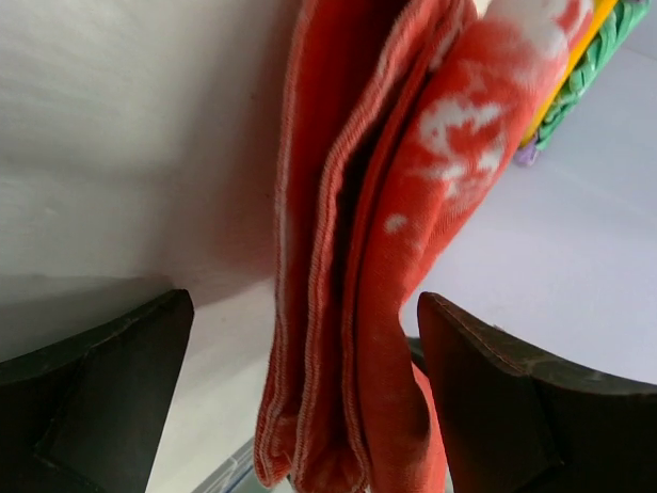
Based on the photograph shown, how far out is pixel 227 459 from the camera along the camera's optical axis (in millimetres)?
388

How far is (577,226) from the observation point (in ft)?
2.752

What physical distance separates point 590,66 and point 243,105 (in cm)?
52.1

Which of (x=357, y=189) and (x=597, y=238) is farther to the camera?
(x=597, y=238)

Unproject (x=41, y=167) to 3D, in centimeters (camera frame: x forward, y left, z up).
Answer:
(7.9, 5.5, 1.5)

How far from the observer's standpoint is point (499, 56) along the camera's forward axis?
10.4 centimetres

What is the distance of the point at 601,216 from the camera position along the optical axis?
2.708 ft

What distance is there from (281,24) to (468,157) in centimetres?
6.3

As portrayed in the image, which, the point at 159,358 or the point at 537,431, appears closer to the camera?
the point at 537,431

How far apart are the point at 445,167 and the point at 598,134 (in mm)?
885

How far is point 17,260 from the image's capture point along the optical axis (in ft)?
0.279

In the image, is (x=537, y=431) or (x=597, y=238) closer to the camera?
(x=537, y=431)

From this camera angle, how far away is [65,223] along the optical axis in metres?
0.090

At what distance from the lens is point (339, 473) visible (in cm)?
13.1

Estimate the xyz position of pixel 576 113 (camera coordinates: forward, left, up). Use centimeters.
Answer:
(82.5, -48.3, 25.8)

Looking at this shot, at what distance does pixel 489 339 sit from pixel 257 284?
0.433 ft

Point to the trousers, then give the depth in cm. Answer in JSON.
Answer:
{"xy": [411, 207], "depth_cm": 10.7}

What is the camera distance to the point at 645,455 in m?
0.050
